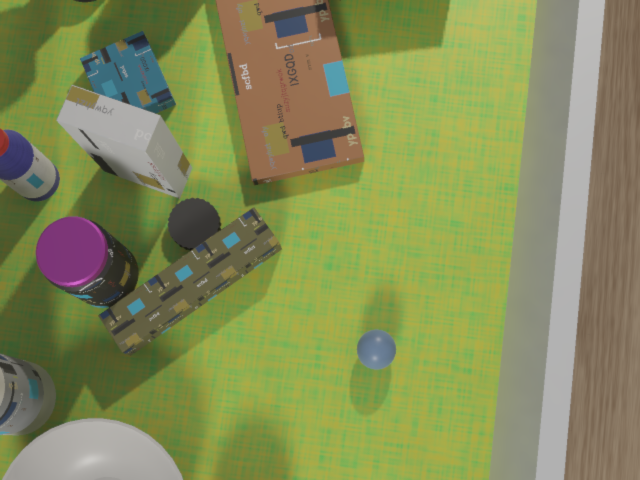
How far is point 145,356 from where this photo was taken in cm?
104.4

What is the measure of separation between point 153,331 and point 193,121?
0.775 ft

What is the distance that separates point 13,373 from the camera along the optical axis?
92.5cm

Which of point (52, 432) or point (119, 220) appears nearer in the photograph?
point (52, 432)

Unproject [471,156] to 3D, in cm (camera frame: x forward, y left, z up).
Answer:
(107.2, -16.1, 8.9)

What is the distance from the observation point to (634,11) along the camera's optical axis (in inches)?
80.56

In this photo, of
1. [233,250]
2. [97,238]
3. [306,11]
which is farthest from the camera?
[306,11]

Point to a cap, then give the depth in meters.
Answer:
(193, 222), 1.055 meters

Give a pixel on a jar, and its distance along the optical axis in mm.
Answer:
(86,261), 928 mm

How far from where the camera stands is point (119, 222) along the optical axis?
1075mm

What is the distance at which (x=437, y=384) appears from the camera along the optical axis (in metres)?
1.02

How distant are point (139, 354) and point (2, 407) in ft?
0.59

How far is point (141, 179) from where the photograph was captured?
1051mm

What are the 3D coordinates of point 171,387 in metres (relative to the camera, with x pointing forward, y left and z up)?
(1.036, 0.152, -0.151)

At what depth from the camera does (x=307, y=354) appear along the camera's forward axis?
1037 mm

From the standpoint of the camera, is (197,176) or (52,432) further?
(197,176)

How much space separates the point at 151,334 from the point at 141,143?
21.4 cm

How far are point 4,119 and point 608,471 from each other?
4.226 ft

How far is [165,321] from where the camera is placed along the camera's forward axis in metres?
1.01
